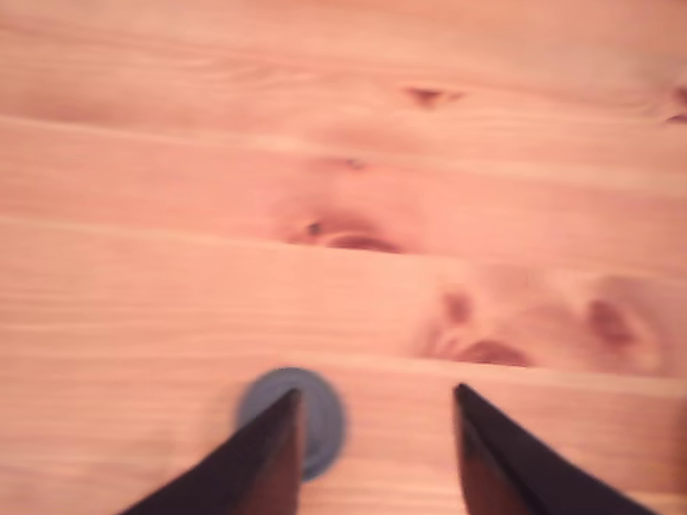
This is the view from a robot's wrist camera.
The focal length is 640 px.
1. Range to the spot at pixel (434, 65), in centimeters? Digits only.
32.9
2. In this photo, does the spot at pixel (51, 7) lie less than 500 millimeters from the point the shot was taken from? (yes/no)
yes
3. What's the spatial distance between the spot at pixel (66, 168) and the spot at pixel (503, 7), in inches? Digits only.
9.6
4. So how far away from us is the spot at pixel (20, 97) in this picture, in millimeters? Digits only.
310
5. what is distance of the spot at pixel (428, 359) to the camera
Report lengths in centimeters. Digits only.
26.5
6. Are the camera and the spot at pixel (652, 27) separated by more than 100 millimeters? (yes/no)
yes
